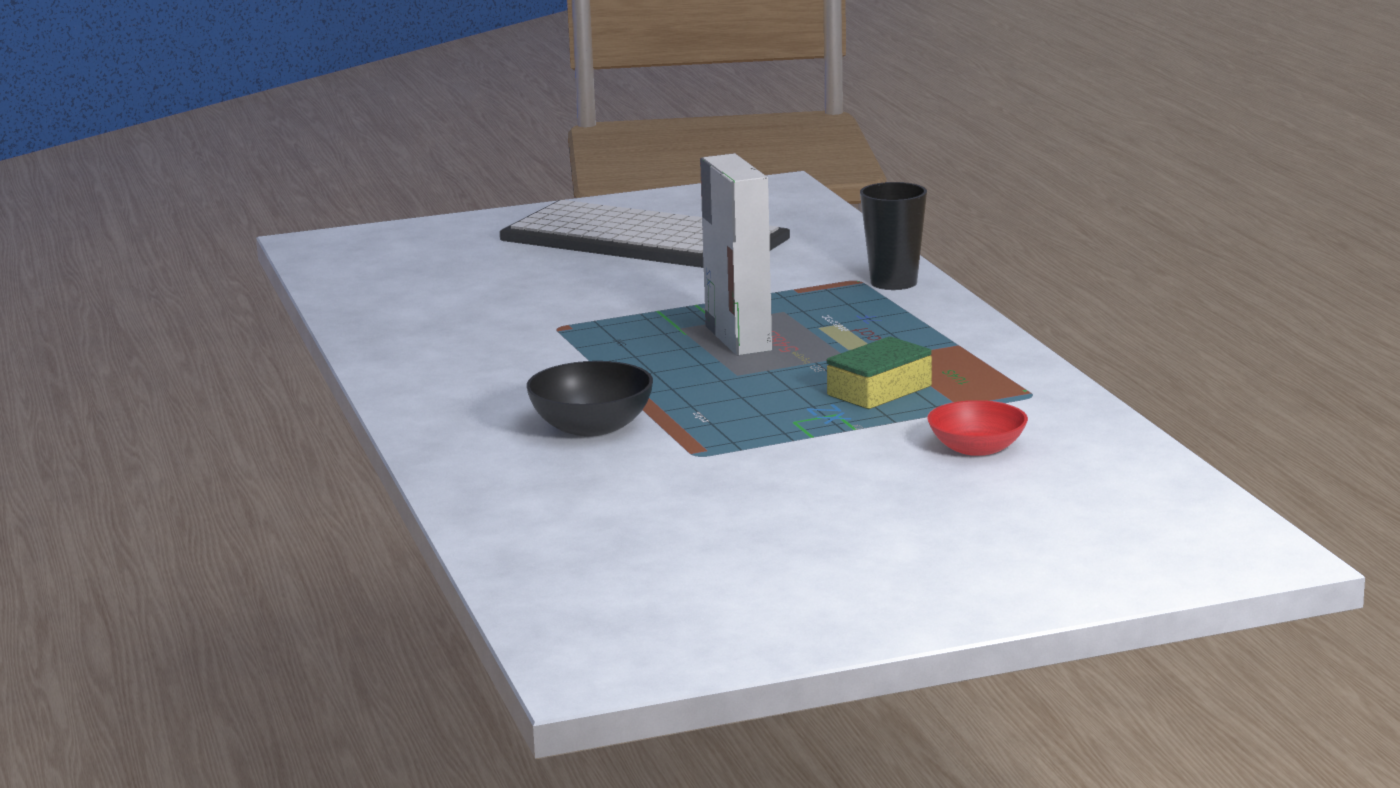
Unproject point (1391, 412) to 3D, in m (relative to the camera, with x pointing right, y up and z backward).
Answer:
(1.064, -0.028, -3.970)

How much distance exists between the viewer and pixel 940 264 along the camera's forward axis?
186.26 inches

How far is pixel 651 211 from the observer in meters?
2.947

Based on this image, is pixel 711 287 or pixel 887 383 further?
pixel 711 287

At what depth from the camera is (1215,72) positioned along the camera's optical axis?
19.755 feet

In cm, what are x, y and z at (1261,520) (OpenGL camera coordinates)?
(46.1, -10.4, -212.0)

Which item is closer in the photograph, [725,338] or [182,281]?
[725,338]

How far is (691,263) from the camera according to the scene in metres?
2.803

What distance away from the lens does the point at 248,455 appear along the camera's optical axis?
3.955 m

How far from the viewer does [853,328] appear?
2.598 meters

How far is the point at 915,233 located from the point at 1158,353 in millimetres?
1653

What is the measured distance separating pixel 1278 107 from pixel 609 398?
11.917ft

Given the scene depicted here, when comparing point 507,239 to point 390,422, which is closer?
point 390,422

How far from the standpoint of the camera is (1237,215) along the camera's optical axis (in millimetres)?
4957

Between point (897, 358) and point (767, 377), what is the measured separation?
140mm

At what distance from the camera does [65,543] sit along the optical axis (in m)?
3.661

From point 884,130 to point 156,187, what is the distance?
156.2 cm
